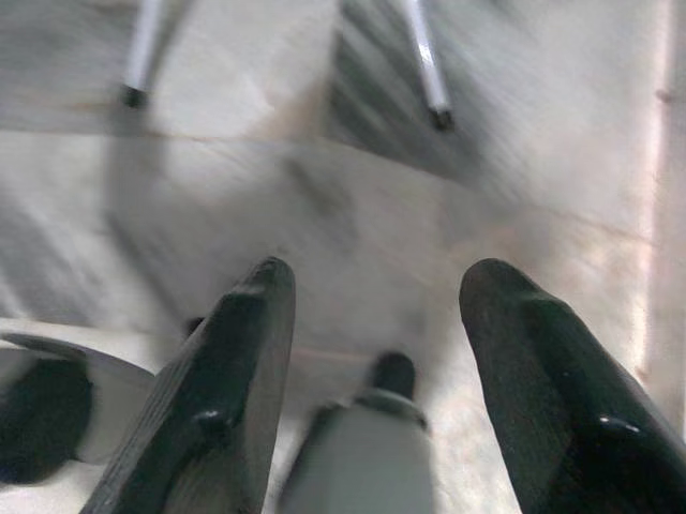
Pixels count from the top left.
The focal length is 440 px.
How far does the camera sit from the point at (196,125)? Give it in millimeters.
718 mm.
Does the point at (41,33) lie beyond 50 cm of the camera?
Yes.
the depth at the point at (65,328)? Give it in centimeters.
67.5 cm.
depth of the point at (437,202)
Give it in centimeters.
65.5 cm.
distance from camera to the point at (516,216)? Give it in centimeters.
64.7 cm.
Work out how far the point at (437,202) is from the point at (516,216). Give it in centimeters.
11.7 cm.
